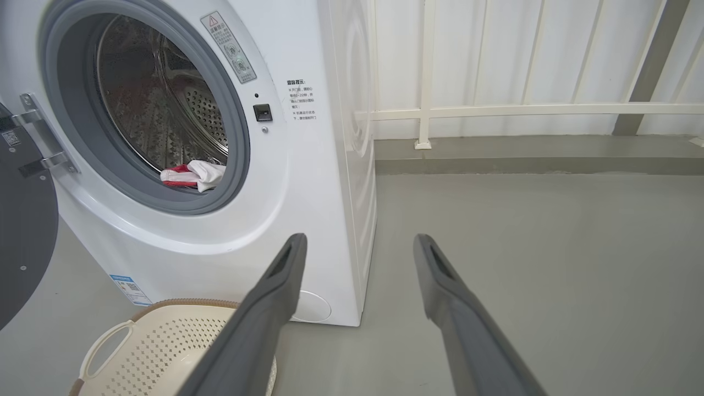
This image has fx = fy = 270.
[request] Estimate the camera's range to the spot at pixel (528,258).
[A] 353 mm
[B] 1539 mm
[C] 737 mm
[D] 3215 mm
[reply] C
[request] So how far away from us is the spot at pixel (491,185) in this picture?
[A] 2332 mm
[B] 1073 mm
[reply] B
[request] the spot at pixel (529,166) or the spot at pixel (266,282) nearer to camera
[A] the spot at pixel (266,282)
[B] the spot at pixel (529,166)
[reply] A
[request] how far the spot at pixel (266,282) from the spot at pixel (528,258)
[A] 216 mm
[B] 425 mm
[C] 837 mm
[reply] C
[request] camera to the spot at pixel (562,284) distance pls
[A] 655 mm
[B] 135 mm
[C] 387 mm
[D] 229 mm
[reply] A
[request] How much more distant than the spot at pixel (384,300) is the spot at pixel (389,69)?
[A] 545 mm
[B] 1159 mm
[reply] A
